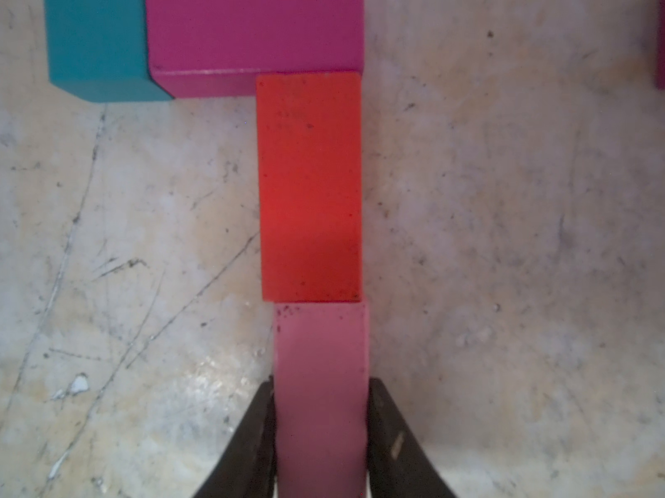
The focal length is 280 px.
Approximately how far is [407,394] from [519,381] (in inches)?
1.52

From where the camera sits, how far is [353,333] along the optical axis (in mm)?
83

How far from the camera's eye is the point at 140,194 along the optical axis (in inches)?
3.63

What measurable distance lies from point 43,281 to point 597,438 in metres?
0.202

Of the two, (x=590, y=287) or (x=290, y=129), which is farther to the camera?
(x=590, y=287)

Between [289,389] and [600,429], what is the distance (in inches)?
4.33

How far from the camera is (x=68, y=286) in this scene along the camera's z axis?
0.094 meters

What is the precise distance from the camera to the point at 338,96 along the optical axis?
0.255 feet

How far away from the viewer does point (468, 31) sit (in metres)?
0.091

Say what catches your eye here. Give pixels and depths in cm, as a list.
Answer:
- red block (309,185): 7.9 cm
- magenta block (254,39): 7.6 cm
- pink block (320,388): 8.3 cm

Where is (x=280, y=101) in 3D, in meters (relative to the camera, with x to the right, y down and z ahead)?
(-0.015, -0.039, 0.077)

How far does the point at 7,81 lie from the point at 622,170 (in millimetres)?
207

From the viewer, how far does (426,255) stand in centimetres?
9.7

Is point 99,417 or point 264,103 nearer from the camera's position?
point 264,103

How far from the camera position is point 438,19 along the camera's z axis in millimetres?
91

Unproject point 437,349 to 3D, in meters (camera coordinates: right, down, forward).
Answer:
(0.036, 0.032, 0.099)

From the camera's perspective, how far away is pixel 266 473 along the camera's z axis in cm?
7.6
